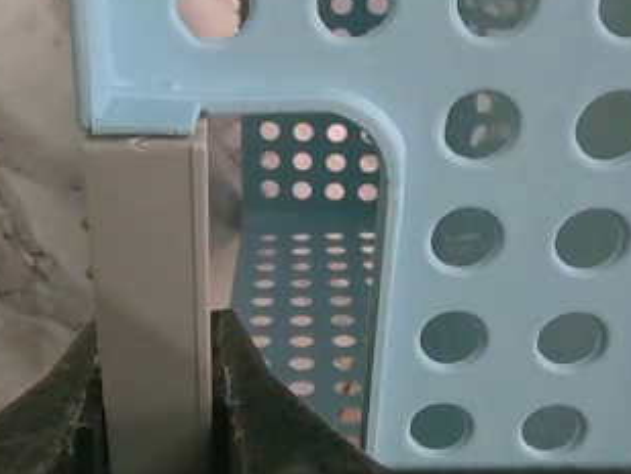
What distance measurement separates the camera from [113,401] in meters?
0.10

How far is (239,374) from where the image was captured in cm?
10.7

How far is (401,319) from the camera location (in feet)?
0.39

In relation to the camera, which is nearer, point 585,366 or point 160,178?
point 160,178

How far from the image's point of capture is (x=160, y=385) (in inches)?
3.89

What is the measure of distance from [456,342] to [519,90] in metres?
0.04

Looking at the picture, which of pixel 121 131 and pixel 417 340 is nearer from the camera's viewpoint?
pixel 121 131

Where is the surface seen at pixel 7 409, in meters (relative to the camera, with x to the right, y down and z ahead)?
(-0.037, 0.021, 0.092)

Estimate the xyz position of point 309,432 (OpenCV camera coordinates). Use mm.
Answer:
(-1, 21, 89)

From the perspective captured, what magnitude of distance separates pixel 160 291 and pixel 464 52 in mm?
45

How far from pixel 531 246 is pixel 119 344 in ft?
0.18

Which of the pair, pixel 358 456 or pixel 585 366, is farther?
pixel 585 366

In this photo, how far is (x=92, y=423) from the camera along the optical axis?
9.2 cm

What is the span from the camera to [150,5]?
0.295 feet

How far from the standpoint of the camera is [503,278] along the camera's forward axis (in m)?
0.11

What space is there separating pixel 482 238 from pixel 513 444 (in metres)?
0.04

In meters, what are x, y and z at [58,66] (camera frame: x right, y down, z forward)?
(-0.108, -0.072, 0.326)

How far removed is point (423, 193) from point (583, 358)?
3.9cm

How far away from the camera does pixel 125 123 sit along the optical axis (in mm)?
88

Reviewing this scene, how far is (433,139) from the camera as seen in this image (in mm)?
102
